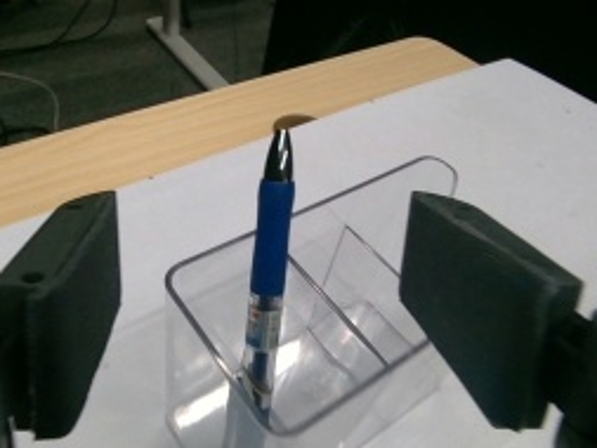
Input: How far away does the spot at pixel (135, 272) sit from the point where this was shot?
A. 27 cm B. 114 cm C. 56 cm D. 13 cm
Output: A.
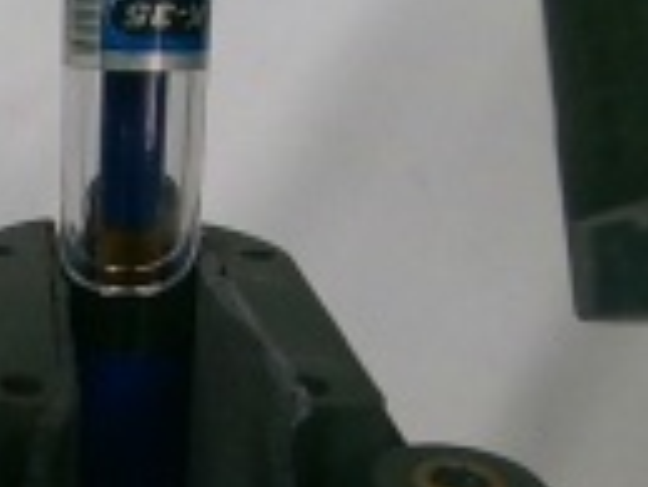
Input: How far away does the spot at pixel (339, 348) sit from the point where this was shot?
A. 44 cm B. 20 cm C. 97 cm D. 9 cm
Output: D.
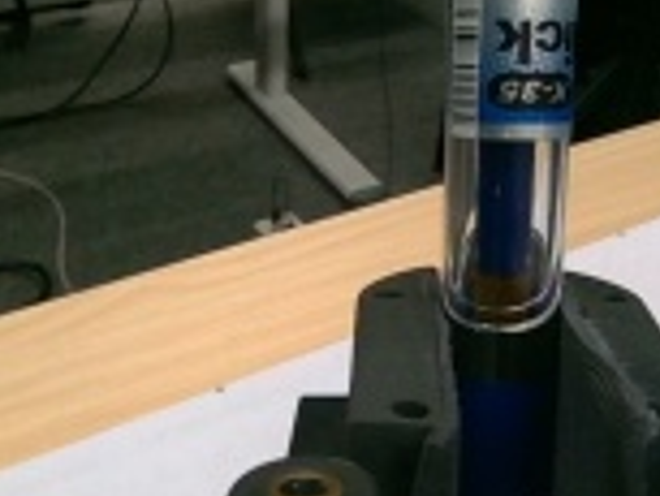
Input: How far away does the blue pen at pixel (498, 239) sit from the point where this was shot?
A. 18 cm B. 5 cm C. 10 cm
Output: C.
